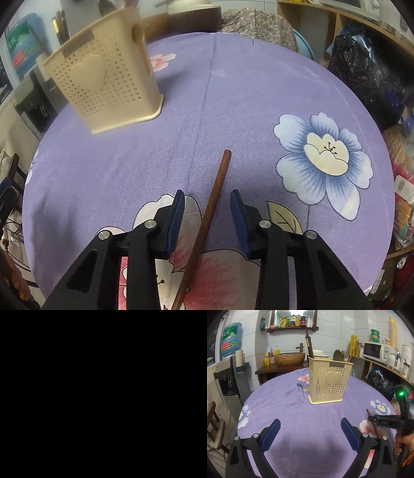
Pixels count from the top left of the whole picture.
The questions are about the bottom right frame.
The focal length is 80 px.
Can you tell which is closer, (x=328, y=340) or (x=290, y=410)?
(x=290, y=410)

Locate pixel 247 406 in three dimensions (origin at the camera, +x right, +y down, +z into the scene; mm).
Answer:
(-246, 38, 235)

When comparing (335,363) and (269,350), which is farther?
(269,350)

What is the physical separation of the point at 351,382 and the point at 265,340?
4.039ft

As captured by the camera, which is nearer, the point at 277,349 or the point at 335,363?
the point at 335,363

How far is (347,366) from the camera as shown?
22.0cm

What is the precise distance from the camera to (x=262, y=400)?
0.894 ft

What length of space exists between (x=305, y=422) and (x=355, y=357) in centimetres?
141.9

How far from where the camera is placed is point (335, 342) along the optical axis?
1052 millimetres

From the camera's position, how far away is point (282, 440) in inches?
6.25

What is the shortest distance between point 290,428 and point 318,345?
49.28 inches

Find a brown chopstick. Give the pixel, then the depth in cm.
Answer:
[374, 425], 19.5 cm

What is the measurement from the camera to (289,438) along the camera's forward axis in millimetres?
166

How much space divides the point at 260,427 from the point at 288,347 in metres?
1.188

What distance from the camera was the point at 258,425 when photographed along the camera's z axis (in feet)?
0.590

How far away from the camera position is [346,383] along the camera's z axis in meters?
0.263

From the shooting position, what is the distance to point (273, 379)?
0.450 metres

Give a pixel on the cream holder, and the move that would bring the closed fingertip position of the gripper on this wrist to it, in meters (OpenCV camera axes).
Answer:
(328,382), offset (0.056, -0.079, 0.111)

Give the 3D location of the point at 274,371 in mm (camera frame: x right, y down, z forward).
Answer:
(-375, -263, 740)
